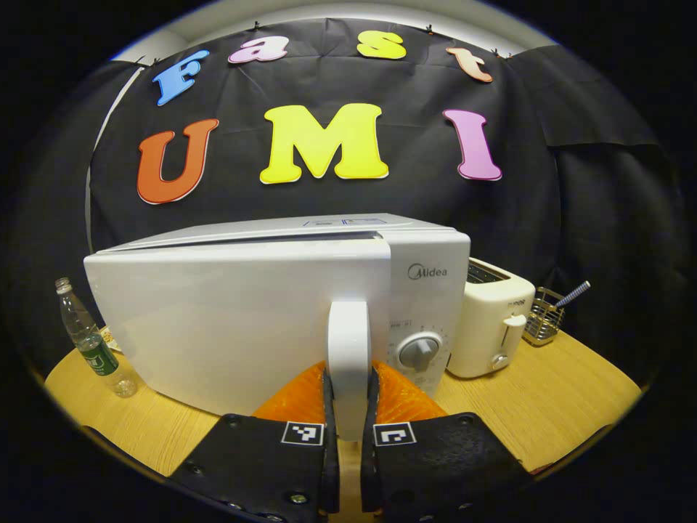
Which one's further back, the white microwave seen at 430,291 or the white toaster seen at 491,323?
the white toaster

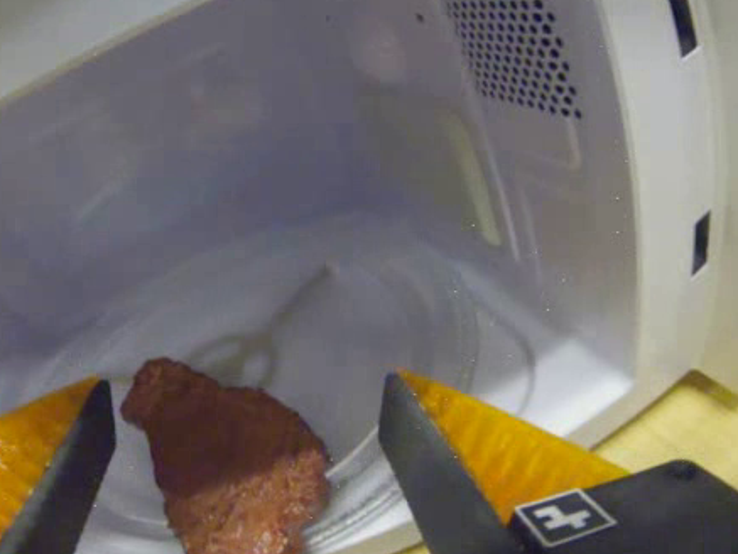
Which one's further back, the spot at 625,365 or the spot at 458,529?
the spot at 625,365

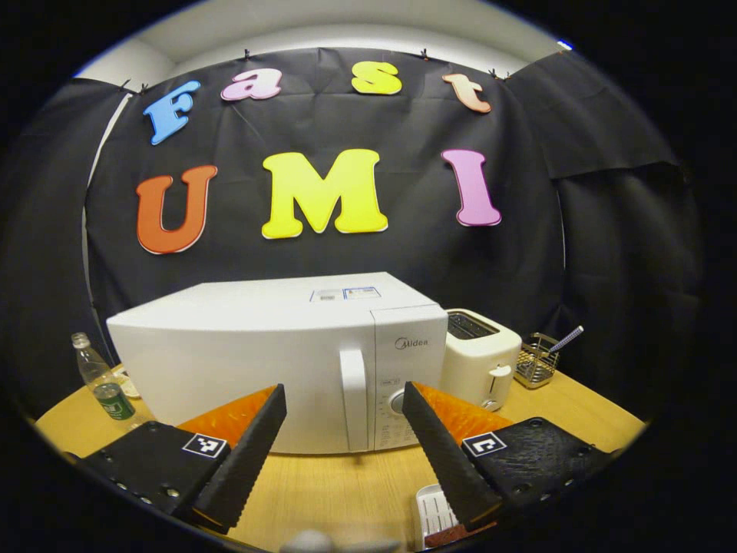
Which one's further back, the toaster seen at 480,357 or the microwave oven seen at 279,357?
the toaster

